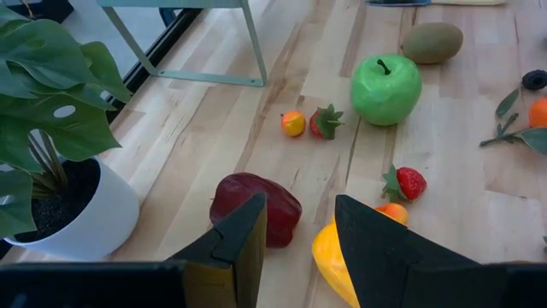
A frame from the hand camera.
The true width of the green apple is 7 cm.
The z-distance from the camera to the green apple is 29 cm.
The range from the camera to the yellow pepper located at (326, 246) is 21 cm.
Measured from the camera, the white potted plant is 25 cm away.
